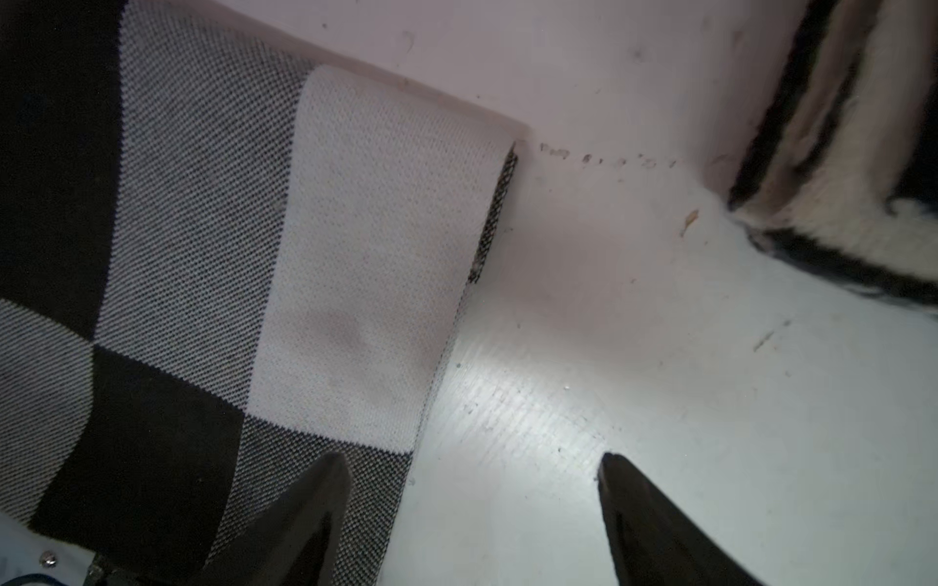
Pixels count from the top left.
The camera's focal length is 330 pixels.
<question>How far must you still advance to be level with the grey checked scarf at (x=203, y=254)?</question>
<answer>0.055 m</answer>
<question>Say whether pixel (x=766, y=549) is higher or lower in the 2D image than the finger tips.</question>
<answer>lower</answer>
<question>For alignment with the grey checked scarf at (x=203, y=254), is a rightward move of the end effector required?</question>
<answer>no</answer>
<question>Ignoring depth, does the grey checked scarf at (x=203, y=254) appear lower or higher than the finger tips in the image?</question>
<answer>higher</answer>
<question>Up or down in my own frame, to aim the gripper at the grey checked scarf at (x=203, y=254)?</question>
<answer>up</answer>
